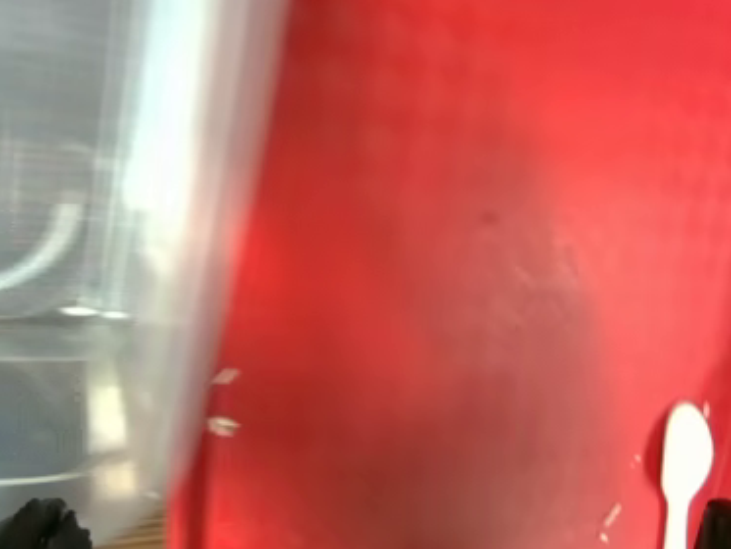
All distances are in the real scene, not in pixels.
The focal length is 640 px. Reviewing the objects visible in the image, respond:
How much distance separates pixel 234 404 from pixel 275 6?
0.420 feet

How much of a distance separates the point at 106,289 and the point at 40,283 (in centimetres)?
1.8

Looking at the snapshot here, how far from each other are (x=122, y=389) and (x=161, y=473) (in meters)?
0.033

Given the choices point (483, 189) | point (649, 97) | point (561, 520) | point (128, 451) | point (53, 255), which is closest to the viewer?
point (53, 255)

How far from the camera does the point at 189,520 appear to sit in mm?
217

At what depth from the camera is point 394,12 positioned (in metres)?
0.211

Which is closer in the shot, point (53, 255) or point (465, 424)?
point (53, 255)

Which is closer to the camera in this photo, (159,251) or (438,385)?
(159,251)

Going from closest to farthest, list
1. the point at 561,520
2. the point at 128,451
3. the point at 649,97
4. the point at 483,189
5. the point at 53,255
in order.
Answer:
the point at 53,255, the point at 128,451, the point at 483,189, the point at 649,97, the point at 561,520

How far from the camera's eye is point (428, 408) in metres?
0.247

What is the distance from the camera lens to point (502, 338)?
254 millimetres

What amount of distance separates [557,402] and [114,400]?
7.01 inches

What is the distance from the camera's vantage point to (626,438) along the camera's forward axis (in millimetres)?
293

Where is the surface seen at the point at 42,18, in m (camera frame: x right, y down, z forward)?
(-0.086, -0.068, 0.175)

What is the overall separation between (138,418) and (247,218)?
7.4 centimetres

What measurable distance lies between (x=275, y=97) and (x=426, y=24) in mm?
58

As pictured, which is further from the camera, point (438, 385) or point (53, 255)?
point (438, 385)

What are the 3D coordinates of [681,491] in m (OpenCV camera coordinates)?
(0.159, 0.109, 0.308)

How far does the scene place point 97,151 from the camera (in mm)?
186

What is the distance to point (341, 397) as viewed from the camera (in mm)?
231

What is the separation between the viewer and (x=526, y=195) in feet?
0.802

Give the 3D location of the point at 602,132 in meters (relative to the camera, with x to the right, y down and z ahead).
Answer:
(0.095, -0.056, 0.252)

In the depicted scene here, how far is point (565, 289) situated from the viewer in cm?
26.1
